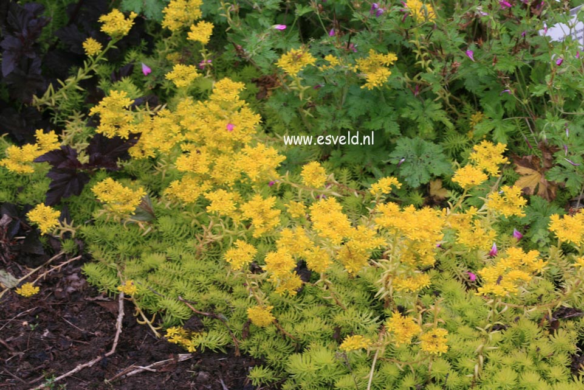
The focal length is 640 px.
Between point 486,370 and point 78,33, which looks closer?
point 486,370

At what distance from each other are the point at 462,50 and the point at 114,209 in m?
2.17

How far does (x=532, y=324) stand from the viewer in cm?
280

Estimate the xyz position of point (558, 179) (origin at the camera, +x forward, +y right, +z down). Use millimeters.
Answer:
(3299, 1374, -82)

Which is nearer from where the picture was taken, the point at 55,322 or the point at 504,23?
the point at 55,322

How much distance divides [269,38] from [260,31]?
20cm

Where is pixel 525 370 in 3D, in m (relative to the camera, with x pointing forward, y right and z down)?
(2.65, 0.97, 0.73)

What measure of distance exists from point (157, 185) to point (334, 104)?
1.13 meters

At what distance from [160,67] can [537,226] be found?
8.24 feet

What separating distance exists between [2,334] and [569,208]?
298 centimetres

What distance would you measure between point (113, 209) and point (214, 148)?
24.0 inches

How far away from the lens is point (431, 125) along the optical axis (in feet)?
11.6

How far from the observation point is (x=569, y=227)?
105 inches

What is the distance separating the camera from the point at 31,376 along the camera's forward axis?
281 centimetres

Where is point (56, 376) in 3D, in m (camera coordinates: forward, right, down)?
(2.81, -1.04, 0.80)

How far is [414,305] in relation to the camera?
2.67 m

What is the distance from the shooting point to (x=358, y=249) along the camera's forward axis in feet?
8.41

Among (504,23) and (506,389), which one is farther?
(504,23)

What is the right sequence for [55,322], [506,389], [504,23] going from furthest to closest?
1. [504,23]
2. [55,322]
3. [506,389]

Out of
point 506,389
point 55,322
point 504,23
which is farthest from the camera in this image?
point 504,23

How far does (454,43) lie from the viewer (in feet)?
11.0

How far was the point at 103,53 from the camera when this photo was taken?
12.6ft

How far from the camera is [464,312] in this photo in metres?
2.91
